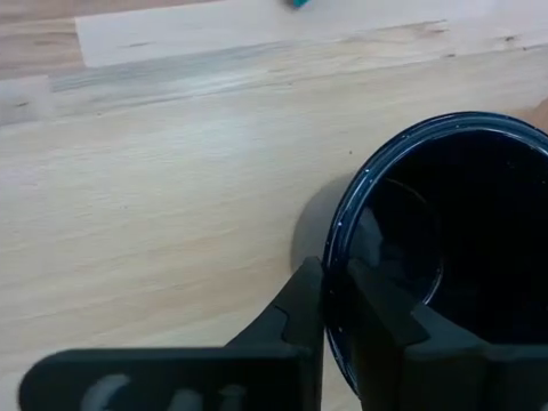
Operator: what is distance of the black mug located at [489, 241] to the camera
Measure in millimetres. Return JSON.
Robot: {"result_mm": 147}
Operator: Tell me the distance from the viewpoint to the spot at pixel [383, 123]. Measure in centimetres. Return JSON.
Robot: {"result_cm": 20.6}
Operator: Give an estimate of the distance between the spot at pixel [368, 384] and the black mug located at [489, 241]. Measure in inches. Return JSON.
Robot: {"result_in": 4.0}
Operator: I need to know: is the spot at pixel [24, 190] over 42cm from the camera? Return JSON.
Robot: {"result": false}
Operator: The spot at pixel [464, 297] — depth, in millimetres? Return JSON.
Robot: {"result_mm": 151}
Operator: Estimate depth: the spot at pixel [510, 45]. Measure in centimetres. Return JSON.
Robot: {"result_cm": 40.1}
